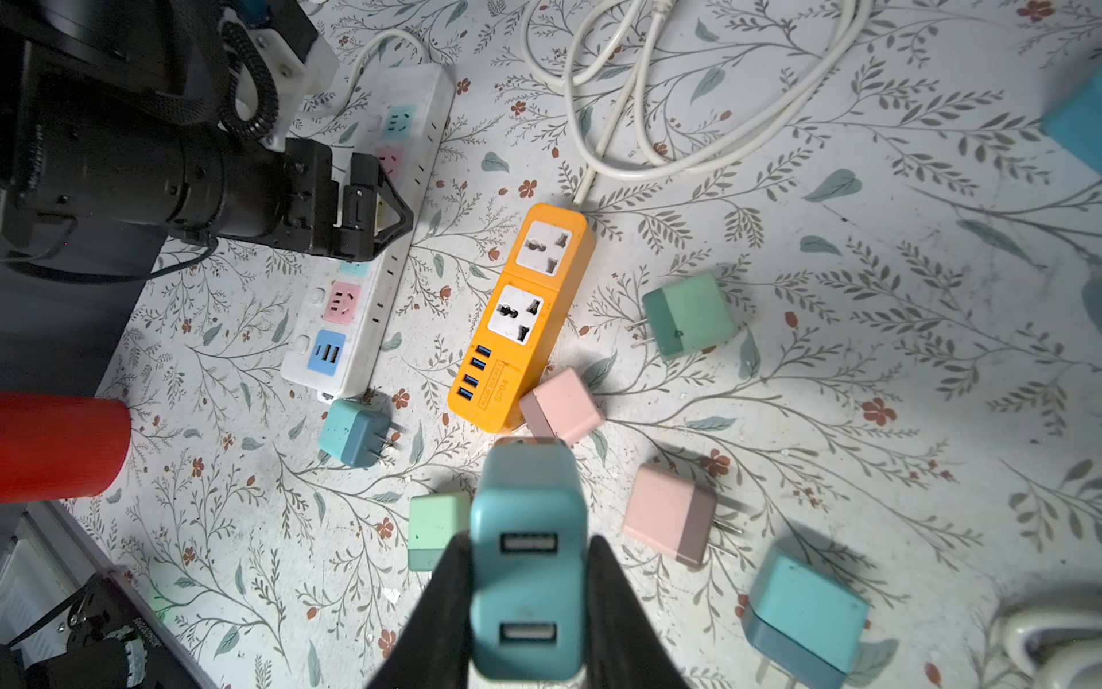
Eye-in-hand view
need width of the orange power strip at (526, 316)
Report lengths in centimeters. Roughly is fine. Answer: roughly 6cm
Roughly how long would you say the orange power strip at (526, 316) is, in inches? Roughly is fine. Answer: It comes to about 6in.
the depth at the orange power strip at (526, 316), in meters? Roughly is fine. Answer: The camera is 0.27m from the orange power strip at (526, 316).
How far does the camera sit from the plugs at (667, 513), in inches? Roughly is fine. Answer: Somewhere near 9in.
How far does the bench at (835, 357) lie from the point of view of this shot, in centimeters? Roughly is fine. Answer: 23cm, roughly.
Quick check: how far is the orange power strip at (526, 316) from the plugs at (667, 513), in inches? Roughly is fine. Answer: Approximately 6in.
